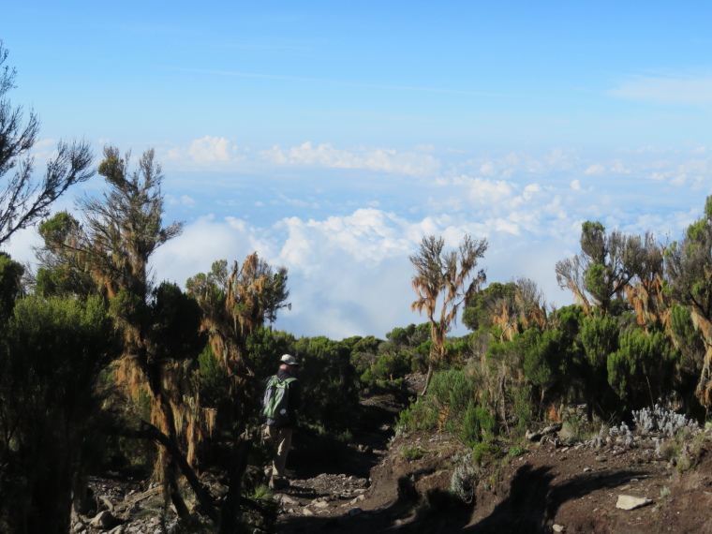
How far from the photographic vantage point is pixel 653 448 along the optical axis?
29.6ft

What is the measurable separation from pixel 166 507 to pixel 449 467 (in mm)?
4125

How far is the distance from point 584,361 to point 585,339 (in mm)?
345

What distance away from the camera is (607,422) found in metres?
10.6

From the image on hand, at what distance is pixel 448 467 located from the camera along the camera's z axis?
10273 mm

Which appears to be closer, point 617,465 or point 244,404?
point 617,465

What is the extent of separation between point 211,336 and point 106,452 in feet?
20.3

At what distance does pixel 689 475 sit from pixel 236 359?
8.24 m

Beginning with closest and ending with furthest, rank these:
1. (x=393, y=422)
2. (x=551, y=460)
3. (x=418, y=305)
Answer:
(x=551, y=460) → (x=393, y=422) → (x=418, y=305)

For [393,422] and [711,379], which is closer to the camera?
[711,379]

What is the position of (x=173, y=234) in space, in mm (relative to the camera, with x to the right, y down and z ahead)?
(-3092, -549, 12328)

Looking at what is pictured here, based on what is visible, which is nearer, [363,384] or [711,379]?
[711,379]

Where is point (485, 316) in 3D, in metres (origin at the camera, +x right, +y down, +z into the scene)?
(5.76, 2.18, 32.25)

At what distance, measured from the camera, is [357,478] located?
12594 millimetres

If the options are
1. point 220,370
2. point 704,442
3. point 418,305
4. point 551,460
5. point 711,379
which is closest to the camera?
point 704,442

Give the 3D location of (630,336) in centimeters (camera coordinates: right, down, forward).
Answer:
(428, 109, 1132)

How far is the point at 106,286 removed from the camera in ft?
36.3

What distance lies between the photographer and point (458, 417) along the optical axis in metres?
12.6

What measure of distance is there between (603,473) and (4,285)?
890 centimetres

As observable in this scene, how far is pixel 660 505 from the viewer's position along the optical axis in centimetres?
684

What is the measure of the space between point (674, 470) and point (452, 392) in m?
5.70

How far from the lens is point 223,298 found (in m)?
13.4

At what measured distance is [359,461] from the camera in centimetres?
1439
